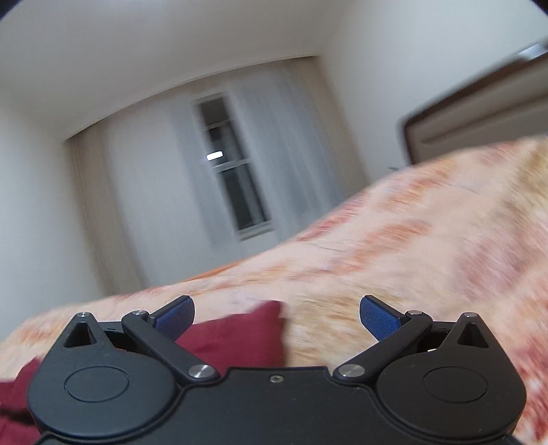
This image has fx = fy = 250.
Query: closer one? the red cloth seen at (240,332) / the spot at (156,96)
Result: The red cloth seen at (240,332), I think.
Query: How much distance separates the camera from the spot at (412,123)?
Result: Approximately 153 cm.
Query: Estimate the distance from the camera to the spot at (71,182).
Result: It's roughly 219 cm from the lens.
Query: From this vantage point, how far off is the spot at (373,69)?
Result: About 181 cm.
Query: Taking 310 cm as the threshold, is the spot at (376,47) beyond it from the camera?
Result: No
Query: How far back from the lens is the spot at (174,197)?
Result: It's about 250 cm away.
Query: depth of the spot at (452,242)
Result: The camera is 26 cm from the spot at (452,242).
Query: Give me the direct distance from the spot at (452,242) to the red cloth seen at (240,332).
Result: The distance is about 27 cm.
